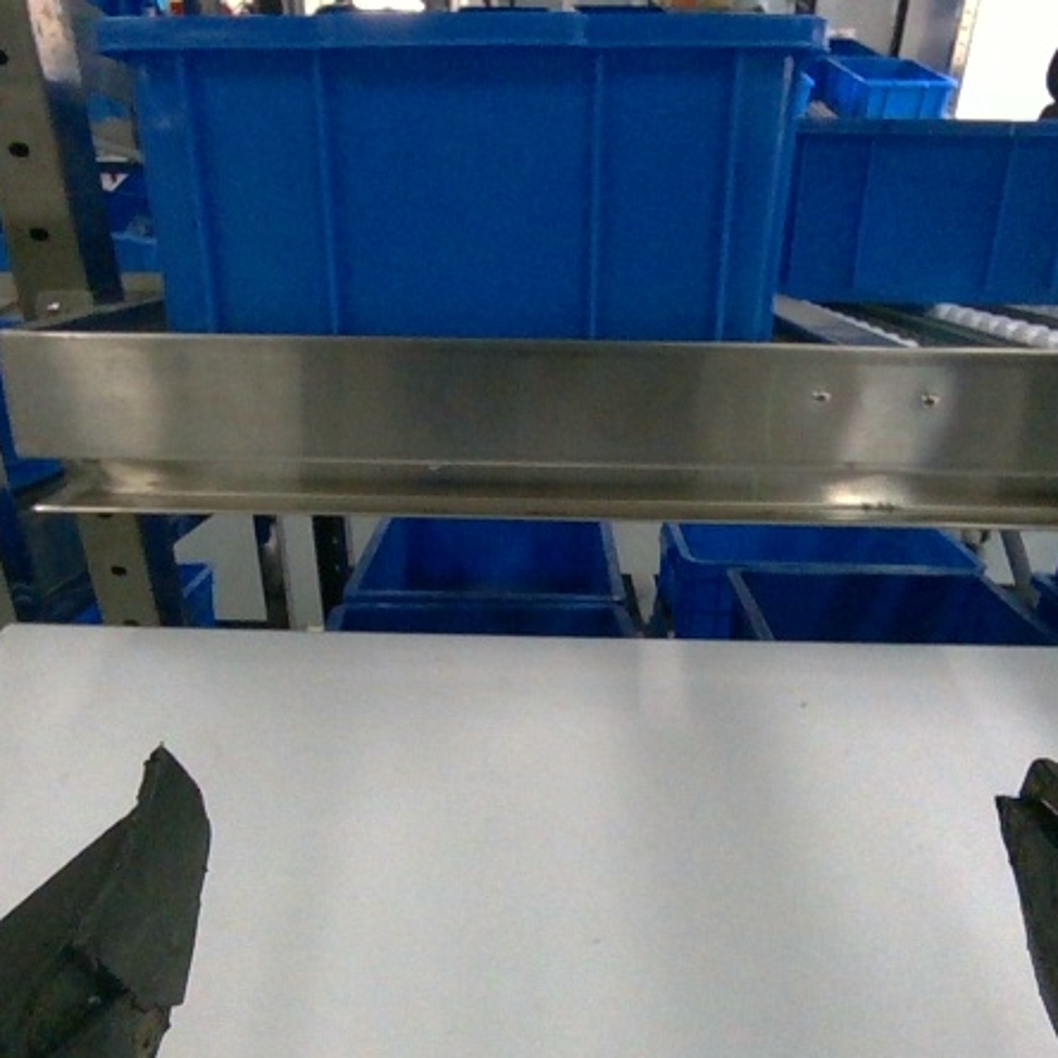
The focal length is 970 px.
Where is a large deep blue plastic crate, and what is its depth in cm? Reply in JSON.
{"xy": [449, 172], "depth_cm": 49.2}
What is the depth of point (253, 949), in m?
0.400
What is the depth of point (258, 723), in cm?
53.0
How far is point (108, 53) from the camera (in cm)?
47.5
